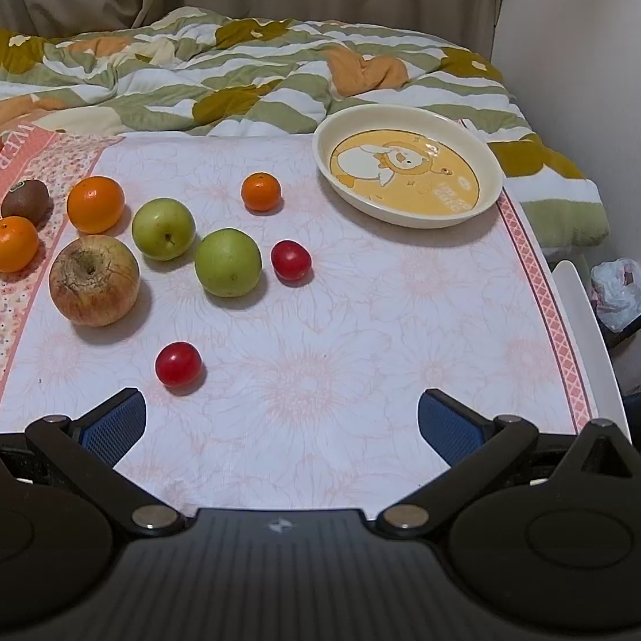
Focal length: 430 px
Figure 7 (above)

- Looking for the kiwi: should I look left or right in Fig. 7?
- Left.
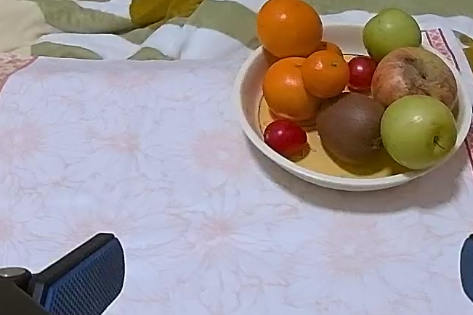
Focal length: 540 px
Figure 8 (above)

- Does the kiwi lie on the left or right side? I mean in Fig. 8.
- Right.
